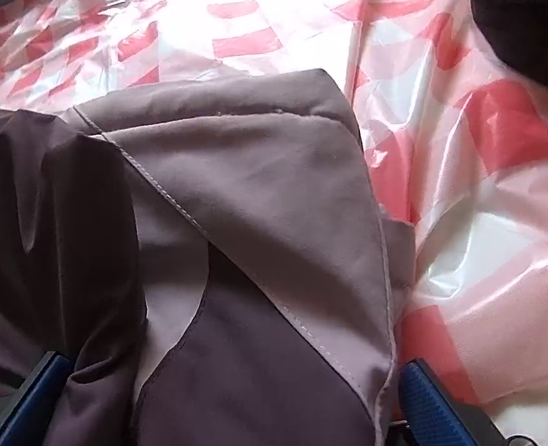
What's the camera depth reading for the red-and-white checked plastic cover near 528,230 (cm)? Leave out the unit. 17.2
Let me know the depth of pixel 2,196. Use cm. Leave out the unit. 14.2
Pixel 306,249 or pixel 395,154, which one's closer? pixel 306,249
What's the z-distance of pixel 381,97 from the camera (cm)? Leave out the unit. 25.8
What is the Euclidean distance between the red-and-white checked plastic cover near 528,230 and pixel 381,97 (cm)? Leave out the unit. 13.4
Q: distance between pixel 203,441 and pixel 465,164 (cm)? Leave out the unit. 19.4
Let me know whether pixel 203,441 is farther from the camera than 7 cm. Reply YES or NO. YES
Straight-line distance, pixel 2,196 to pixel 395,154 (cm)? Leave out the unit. 20.7
